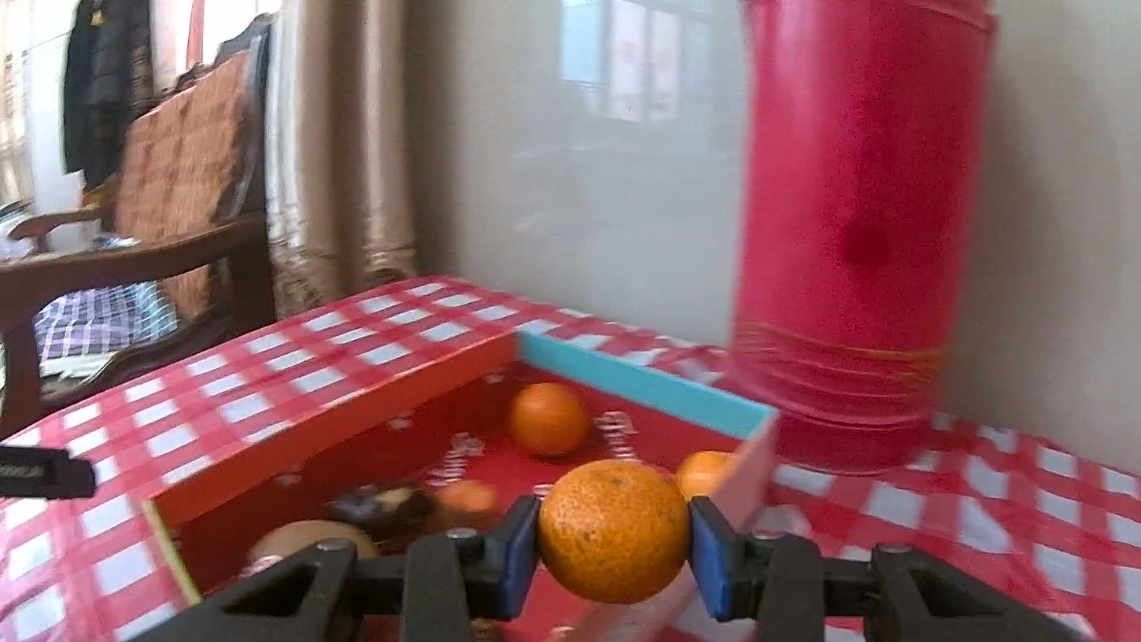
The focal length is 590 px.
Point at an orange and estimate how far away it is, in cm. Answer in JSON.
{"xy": [612, 529], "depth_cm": 10.9}
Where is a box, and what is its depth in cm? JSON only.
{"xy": [331, 423], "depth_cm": 25.3}
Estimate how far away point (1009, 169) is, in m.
0.32
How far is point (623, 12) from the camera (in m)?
0.46
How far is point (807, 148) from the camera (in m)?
0.27
